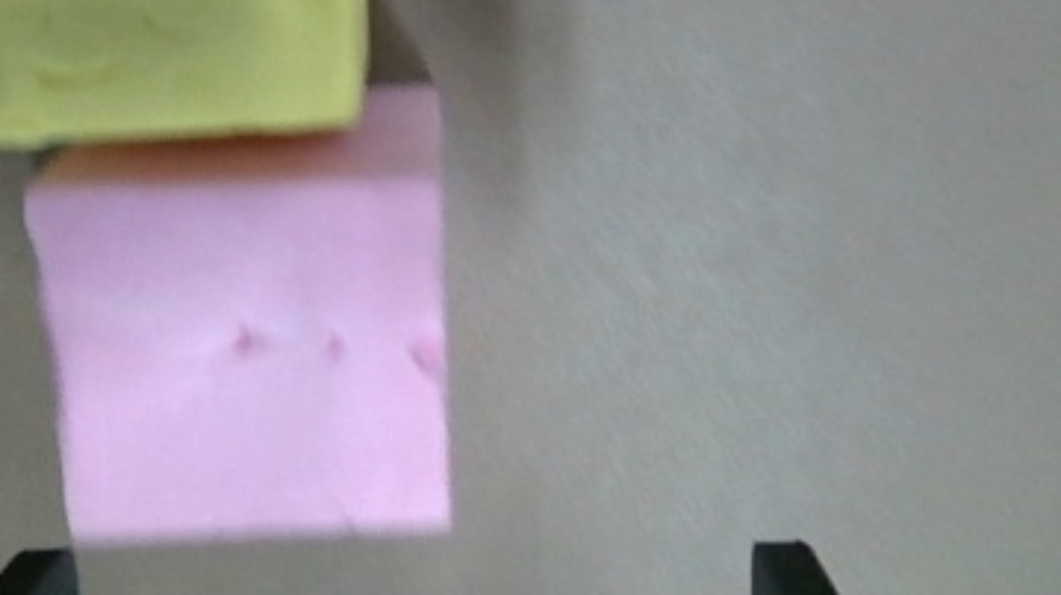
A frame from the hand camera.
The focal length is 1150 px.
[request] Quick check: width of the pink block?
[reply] 5.8 cm
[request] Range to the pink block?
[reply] 16.9 cm
